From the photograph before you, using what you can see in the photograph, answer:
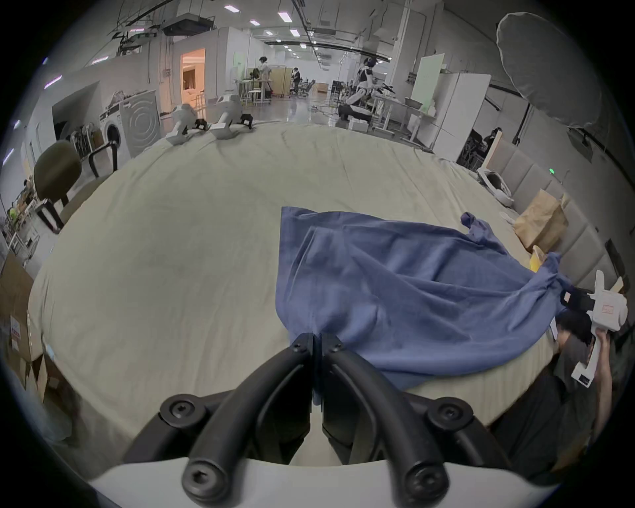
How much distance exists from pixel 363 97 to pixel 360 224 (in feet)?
14.329

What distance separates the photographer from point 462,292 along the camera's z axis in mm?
216

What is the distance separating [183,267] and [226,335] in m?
0.119

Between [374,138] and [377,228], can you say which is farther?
[374,138]

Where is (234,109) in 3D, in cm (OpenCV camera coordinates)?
(-32.9, -58.1, 55.8)

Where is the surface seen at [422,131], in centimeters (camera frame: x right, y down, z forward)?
(230.5, -269.8, 310.2)

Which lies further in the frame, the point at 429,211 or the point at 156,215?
the point at 429,211

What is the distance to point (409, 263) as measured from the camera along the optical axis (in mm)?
249

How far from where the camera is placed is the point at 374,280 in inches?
8.57

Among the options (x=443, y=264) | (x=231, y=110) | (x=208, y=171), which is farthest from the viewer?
(x=231, y=110)

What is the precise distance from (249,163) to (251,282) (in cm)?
34.9

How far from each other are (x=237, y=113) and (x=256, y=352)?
0.841 meters

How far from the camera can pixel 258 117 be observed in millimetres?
2893

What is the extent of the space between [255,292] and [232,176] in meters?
0.298

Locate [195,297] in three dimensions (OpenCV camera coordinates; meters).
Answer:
(-0.148, 0.052, 0.194)

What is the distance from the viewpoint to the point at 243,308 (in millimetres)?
199

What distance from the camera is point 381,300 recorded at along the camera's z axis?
0.203 metres

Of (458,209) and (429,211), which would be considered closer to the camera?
(429,211)

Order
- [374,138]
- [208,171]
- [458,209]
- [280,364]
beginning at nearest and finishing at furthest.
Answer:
[280,364] < [208,171] < [458,209] < [374,138]

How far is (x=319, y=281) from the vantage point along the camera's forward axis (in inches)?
8.22

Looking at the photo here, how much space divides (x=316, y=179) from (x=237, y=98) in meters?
0.561

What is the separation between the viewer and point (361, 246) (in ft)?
0.838

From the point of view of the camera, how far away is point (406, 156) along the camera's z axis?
0.692m
